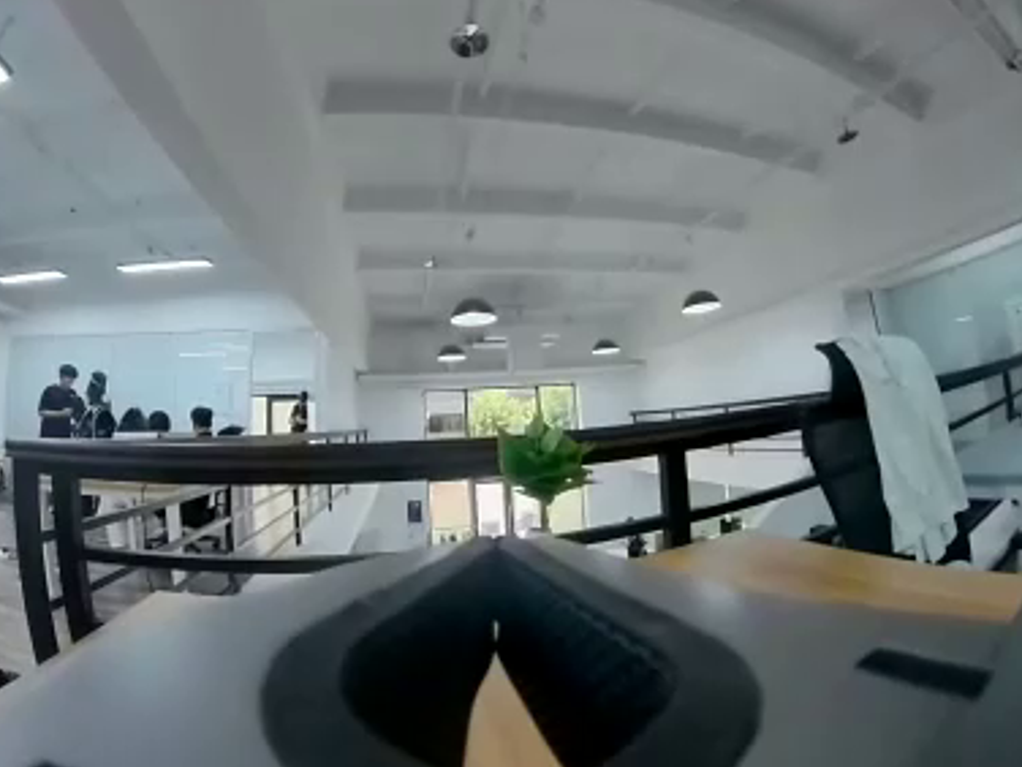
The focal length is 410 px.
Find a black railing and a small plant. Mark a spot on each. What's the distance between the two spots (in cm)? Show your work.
Black railing: pixel (159, 450), depth ≈ 71.6 cm
Small plant: pixel (542, 450), depth ≈ 54.6 cm
Difference in the image plane ≈ 76.8 cm
Depth difference = 71.6 - 54.6 = 17.0 cm
Straight-line distance = √(difference in the image plane² + depth difference²) = √(76.8² + 17.0²) = 78.7 cm
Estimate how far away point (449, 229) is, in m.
5.099
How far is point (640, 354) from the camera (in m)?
6.575
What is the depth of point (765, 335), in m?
4.981
